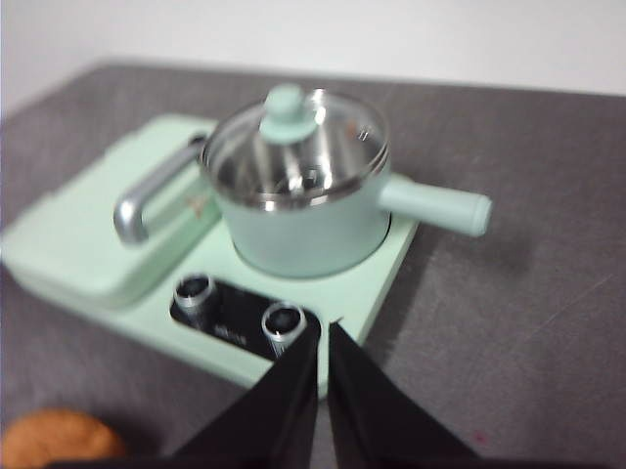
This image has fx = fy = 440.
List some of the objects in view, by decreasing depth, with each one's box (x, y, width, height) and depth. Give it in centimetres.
mint green toy stove: [2, 115, 415, 281], 39.4 cm
mint green toy pot: [200, 85, 291, 192], 34.7 cm
brown toy cookie: [2, 408, 124, 61], 31.5 cm

